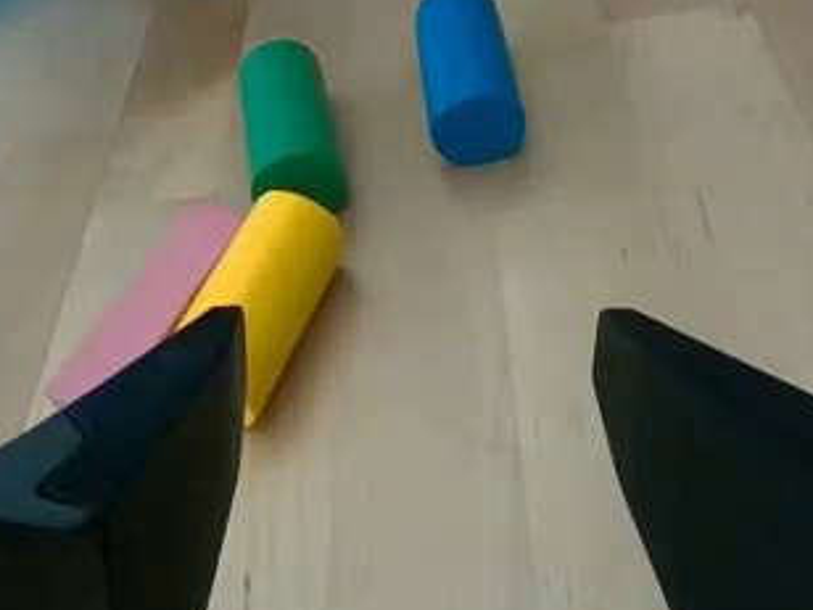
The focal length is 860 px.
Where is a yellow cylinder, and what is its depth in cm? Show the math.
Location: (283, 260)
Edges: (206, 275), (304, 327)
Span in pixels = sqrt((304 - 206)**2 + (327 - 275)**2) = 111 px
Real span ~ 3.0 cm
Depth = focal length * real span / span in pixels = 860 * 3.0 / 111 = 23.2 cm
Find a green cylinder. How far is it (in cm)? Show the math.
Location: (291, 117)
Edges: (245, 133), (334, 121)
Span in pixels = sqrt((334 - 245)**2 + (133 - 121)**2) = 90 px
Real span ~ 2.9 cm
Depth = focal length * real span / span in pixels = 860 * 2.9 / 90 = 27.7 cm
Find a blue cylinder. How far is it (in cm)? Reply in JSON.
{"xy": [471, 69], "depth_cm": 26.2}
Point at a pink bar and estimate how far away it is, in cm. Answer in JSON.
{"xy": [151, 307], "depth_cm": 24.9}
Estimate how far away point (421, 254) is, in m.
0.26
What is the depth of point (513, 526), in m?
0.20
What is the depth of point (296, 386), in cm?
23.7
